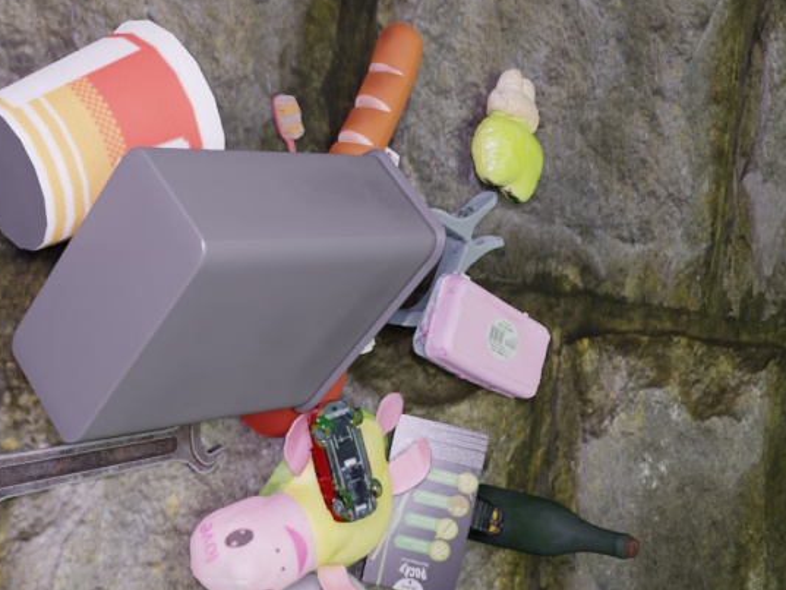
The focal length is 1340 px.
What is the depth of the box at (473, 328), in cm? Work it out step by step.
Edges: (426, 309), (543, 367)
Actual size ≈ 11.7 cm
Size in the image = √((543 − 426)² + (367 − 309)²) = 131 px
Depth = focal length × actual size / size in the image = 1340 × 11.7 / 131 = 119.7 cm
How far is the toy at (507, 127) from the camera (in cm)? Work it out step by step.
Edges: (530, 80), (489, 186)
Actual size ≈ 10.3 cm
Size in the image = √((530 − 489)² + (186 − 80)²) = 114 px
Depth = focal length × actual size / size in the image = 1340 × 10.3 / 114 = 121.1 cm
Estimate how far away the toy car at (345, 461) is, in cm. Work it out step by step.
Edges: (338, 400), (353, 521)
Actual size ≈ 9.0 cm
Size in the image = √((353 − 338)² + (521 − 400)²) = 122 px
Depth = focal length × actual size / size in the image = 1340 × 9.0 / 122 = 98.9 cm
